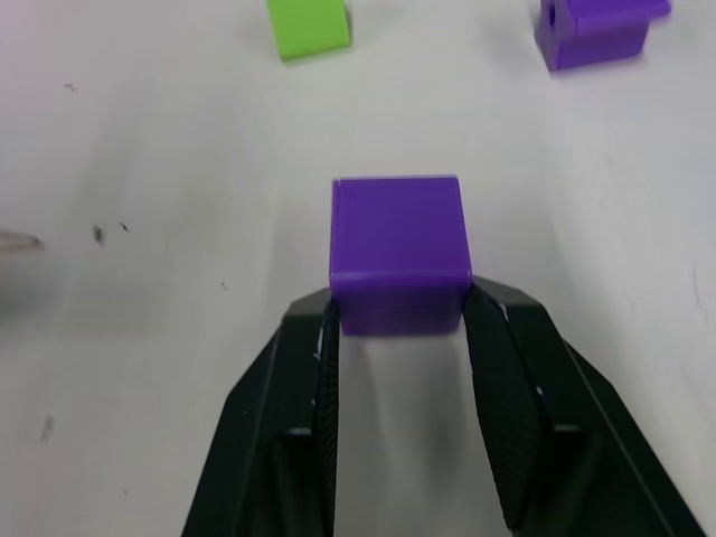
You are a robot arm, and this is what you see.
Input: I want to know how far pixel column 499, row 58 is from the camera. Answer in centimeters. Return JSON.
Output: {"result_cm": 15.8}
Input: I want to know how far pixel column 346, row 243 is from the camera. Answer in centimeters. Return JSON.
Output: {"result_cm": 9.1}
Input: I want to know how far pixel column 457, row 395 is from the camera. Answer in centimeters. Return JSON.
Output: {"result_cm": 9.8}
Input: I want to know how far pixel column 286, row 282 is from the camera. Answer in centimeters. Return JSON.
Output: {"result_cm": 12.2}
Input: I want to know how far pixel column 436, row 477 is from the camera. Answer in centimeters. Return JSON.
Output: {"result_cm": 9.0}
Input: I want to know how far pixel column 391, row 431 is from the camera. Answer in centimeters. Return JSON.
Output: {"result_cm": 9.6}
